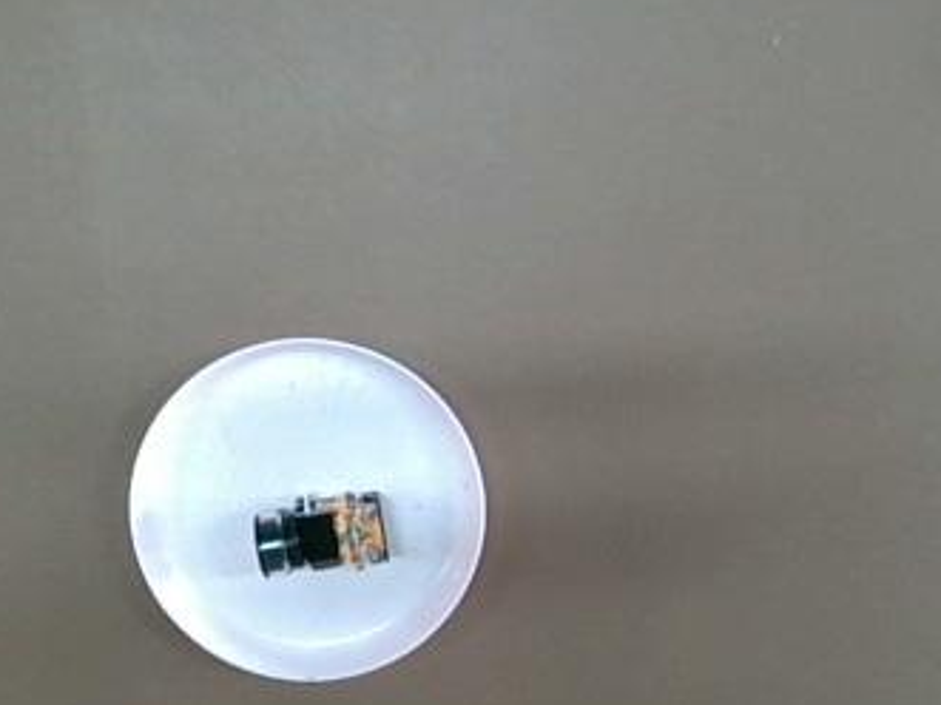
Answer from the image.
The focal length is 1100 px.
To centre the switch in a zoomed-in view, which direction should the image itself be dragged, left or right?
Right.

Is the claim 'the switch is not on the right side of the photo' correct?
Yes.

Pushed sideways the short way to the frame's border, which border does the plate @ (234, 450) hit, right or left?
Left.

